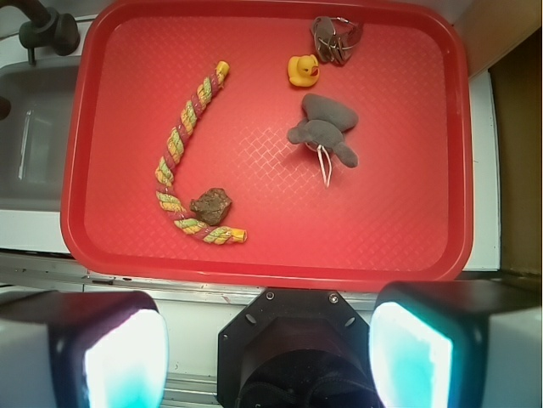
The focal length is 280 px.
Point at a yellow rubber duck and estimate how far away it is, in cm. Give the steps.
Pixel: (304, 70)
Endpoints: (287, 70), (318, 70)
Apparent span = 318 - 287 = 31 px
Actual span ≈ 3.3 cm
Distance = focal length × actual span / apparent span = 280 × 3.3 / 31 = 29.8 cm
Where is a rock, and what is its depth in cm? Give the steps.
Pixel: (211, 206)
Endpoints: (197, 218), (228, 197)
Apparent span = √((228 - 197)² + (218 - 197)²) = 37 px
Actual span ≈ 3.6 cm
Distance = focal length × actual span / apparent span = 280 × 3.6 / 37 = 27.2 cm
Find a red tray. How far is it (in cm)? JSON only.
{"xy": [407, 238], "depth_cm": 28.5}
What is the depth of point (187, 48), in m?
0.305
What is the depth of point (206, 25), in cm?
30.7
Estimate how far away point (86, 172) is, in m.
0.296
